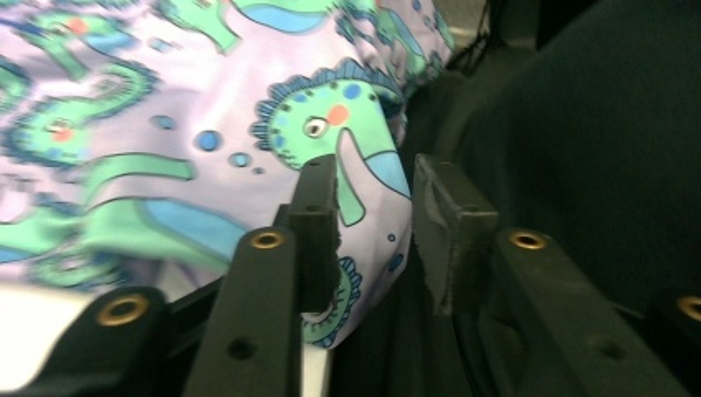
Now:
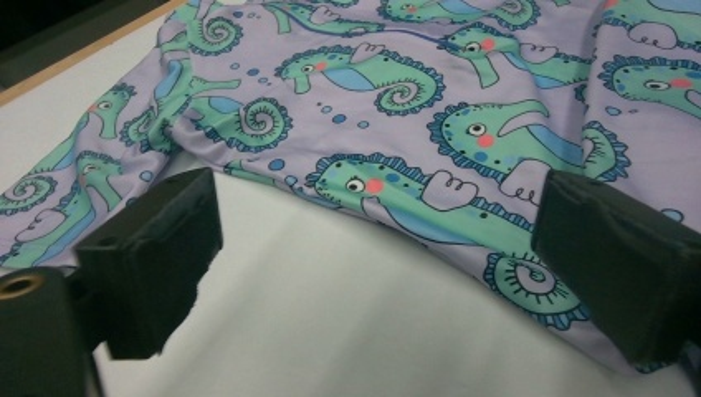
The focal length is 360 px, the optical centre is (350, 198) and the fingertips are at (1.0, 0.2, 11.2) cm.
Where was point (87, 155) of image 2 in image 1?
out of view
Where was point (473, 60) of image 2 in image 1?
[51, 48]
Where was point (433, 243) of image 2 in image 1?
out of view
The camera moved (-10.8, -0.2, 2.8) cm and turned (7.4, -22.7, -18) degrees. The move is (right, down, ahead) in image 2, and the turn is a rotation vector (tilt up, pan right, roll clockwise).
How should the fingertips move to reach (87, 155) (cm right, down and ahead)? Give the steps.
Match in image 1: out of view, so can't triangulate
Depth ~ 20.9 cm
Right of the camera ~ -15.4 cm
Down from the camera ~ -2.6 cm
From the fingertips = (right, down, depth) - fingertips = (-15.4, -2.6, 20.9) - (1.0, 0.2, 11.2) = (-16.4, -2.8, 9.7) cm
Would closing now pinch that exact spot? no
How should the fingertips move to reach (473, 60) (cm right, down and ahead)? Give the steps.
Match in image 1: (51, 48)
Lens distortion: small
Corrected for the turn = (51, 48) rotated by (-7.4, 22.7, 18) degrees = (284, 74)
Disparity in x = 284 - 473 = -189 px
Pixels from centre = 284 - 350 = -66 px
Depth = (focal length * move right - pixels from centre * move ahead) / disparity = (360 * (-10.8) - (-66) * 2.8) / (-189) = (-3888 - (-184.8)) / (-189) = -3703.2 / (-189) = 19.6 cm
Right of the camera = (x - centre x) * depth / focal length = (473 - 350) * 19.6 / 360 = 6.7 cm
Down from the camera = (y - centre y) * depth / focal length = (60 - 198) * 19.6 / 360 = -7.5 cm
From the fingertips = (right, down, depth) - fingertips = (6.7, -7.5, 19.6) - (1.0, 0.2, 11.2) = (5.7, -7.7, 8.4) cm
Would closing now pinch that exact spot? no
